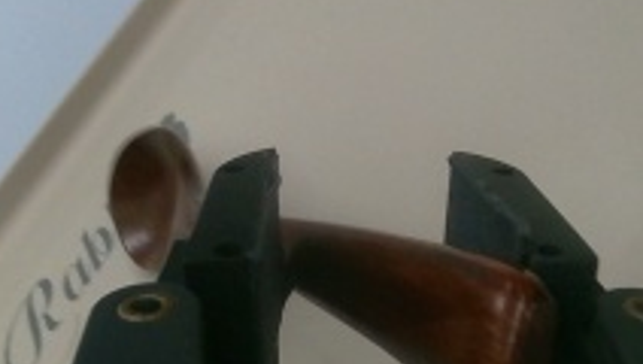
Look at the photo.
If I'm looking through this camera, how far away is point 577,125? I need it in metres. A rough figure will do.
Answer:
0.17 m
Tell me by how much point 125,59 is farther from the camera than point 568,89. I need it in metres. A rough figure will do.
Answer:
0.08 m
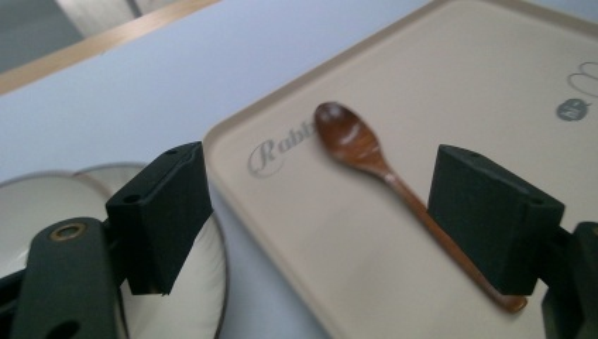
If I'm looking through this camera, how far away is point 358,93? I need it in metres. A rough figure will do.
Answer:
0.28 m
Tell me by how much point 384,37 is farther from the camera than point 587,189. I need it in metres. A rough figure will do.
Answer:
0.12 m
